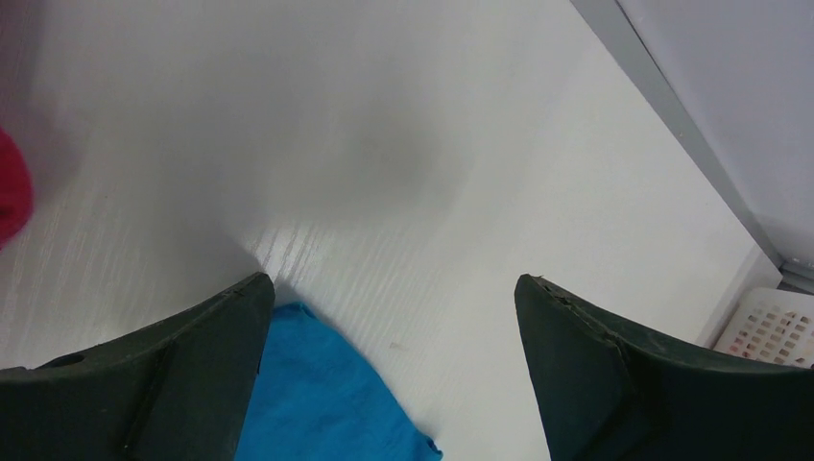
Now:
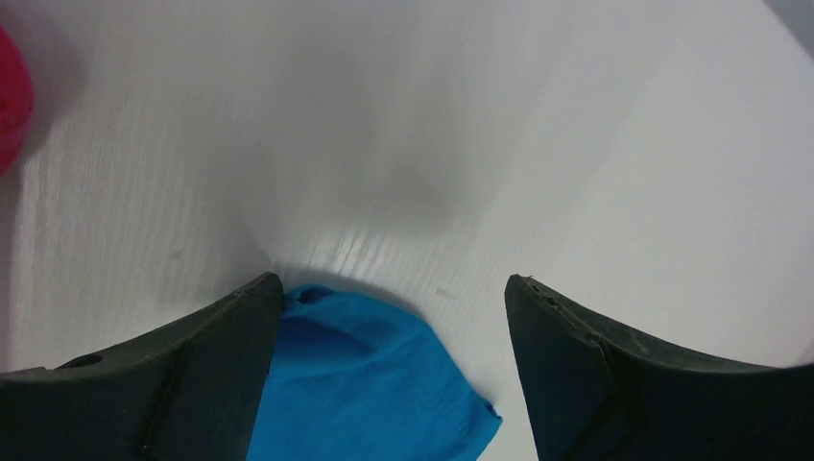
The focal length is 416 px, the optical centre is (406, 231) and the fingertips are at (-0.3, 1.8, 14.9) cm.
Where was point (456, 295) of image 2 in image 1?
[407, 347]
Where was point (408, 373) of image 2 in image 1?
[358, 420]
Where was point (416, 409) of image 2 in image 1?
[364, 453]
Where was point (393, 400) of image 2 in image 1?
[344, 447]
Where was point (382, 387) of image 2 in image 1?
[333, 437]
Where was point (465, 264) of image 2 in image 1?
[416, 318]
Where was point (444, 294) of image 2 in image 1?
[397, 347]
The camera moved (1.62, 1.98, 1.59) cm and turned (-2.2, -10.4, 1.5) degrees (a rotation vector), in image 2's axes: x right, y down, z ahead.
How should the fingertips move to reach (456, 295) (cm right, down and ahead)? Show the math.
In image 1: (407, 347)
Lens distortion: small
Corrected for the turn = (407, 347) rotated by (2.2, 10.4, -1.5) degrees = (486, 331)
Disparity in y = 331 − 295 = 36 px
Pixels from centre = 331 − 231 = 100 px
Depth = (focal length × move down − pixels from centre × move ahead) ÷ disparity = (416 × 1.98 − 100 × 1.59) ÷ 36 = (823.68 − 159) ÷ 36 = 664.68 ÷ 36 = 18.5 cm
Right of the camera = (x − centre x) × depth ÷ focal length = (456 − 406) × 18.5 ÷ 416 = 2.2 cm
Down from the camera = (y − centre y) × depth ÷ focal length = (295 − 231) × 18.5 ÷ 416 = 2.8 cm
Offset = (right, down, depth) − fingertips = (2.2, 2.8, 18.5) − (-0.3, 1.8, 14.9) = (2.5, 1.0, 3.6) cm
Between the fingers? no
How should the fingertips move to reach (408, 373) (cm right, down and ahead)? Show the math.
In image 1: (358, 420)
Lens distortion: small
Corrected for the turn = (358, 420) rotated by (2.2, 10.4, -1.5) degrees = (439, 401)
Disparity in x = 439 − 408 = 31 px
Pixels from centre = 439 − 406 = 33 px
Depth = (focal length × move right − pixels from centre × move ahead) ÷ disparity = (416 × 1.62 − 33 × 1.59) ÷ 31 = (673.92 − 52.47) ÷ 31 = 621.45 ÷ 31 = 20.0 cm
Right of the camera = (x − centre x) × depth ÷ focal length = (408 − 406) × 20.0 ÷ 416 = 0.1 cm
Down from the camera = (y − centre y) × depth ÷ focal length = (373 − 231) × 20.0 ÷ 416 = 6.8 cm
Offset = (right, down, depth) − fingertips = (0.1, 6.8, 20.0) − (-0.3, 1.8, 14.9) = (0.4, 5.0, 5.1) cm
Between the fingers? no
